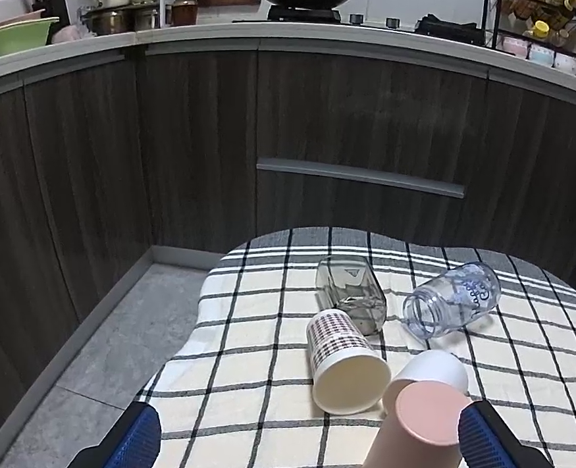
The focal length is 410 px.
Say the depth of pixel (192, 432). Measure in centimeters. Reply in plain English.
It's 33.2 cm away.

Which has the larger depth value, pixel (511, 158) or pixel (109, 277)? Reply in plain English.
Pixel (109, 277) sits farther back.

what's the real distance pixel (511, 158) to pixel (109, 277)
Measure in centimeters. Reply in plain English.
Somewhere around 122.9 cm.

